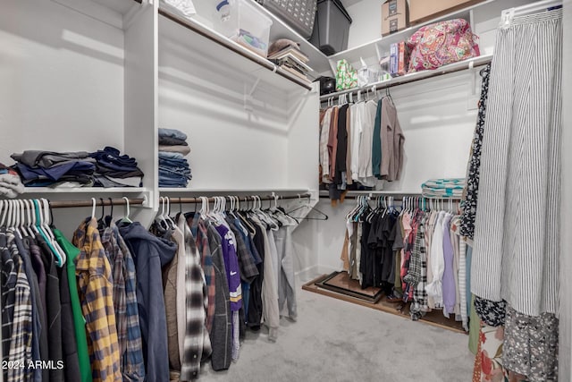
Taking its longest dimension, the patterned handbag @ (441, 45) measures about 0.50 metres.
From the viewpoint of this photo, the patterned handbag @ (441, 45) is 2.42 metres away.
